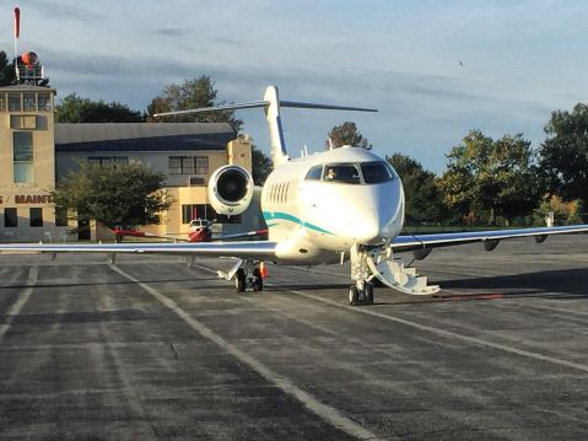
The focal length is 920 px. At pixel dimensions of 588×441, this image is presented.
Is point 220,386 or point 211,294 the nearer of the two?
point 220,386

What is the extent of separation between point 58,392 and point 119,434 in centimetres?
222

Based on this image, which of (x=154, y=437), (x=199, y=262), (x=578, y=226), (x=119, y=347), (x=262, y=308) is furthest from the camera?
(x=199, y=262)

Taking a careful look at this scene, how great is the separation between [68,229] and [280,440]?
70.9m

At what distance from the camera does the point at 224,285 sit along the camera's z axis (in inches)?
1054

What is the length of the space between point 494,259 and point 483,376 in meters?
30.2

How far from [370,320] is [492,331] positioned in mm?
2573

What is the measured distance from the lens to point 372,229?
1784cm

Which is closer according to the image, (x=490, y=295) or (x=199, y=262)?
(x=490, y=295)

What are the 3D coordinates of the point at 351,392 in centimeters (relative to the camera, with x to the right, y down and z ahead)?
(59, 175, 940)

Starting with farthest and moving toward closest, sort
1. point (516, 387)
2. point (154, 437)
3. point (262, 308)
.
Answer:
point (262, 308), point (516, 387), point (154, 437)

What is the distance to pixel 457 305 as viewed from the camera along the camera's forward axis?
61.7ft

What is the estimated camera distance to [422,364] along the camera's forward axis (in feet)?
36.9

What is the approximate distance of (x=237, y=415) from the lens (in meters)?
8.34

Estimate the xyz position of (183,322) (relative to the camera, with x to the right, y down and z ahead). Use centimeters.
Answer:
(-200, 184, 1667)

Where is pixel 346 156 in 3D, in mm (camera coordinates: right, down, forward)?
(1125, -1361, 19744)

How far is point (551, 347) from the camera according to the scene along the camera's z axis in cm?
1262

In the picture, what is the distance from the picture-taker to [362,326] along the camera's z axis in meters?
15.4

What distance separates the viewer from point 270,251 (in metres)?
21.5

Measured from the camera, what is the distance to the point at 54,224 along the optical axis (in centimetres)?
7588

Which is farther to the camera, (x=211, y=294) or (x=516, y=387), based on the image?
(x=211, y=294)

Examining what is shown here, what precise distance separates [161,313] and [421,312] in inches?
203

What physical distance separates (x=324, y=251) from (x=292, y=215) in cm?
127
